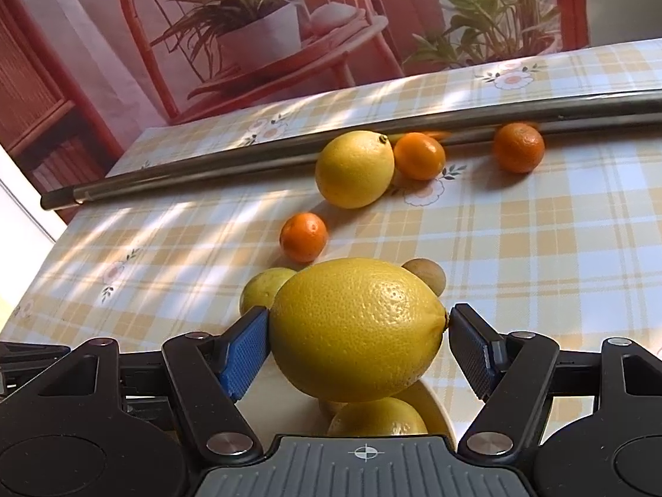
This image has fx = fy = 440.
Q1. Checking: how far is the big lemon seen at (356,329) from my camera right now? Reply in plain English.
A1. The image puts the big lemon seen at (356,329) at a depth of 11.7cm.

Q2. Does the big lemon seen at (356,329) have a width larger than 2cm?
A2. yes

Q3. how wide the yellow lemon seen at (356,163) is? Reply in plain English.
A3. Edge to edge, the yellow lemon seen at (356,163) spans 5.7cm.

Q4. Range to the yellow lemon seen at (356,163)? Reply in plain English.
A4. Measured from the camera, the yellow lemon seen at (356,163) is 30.4cm away.

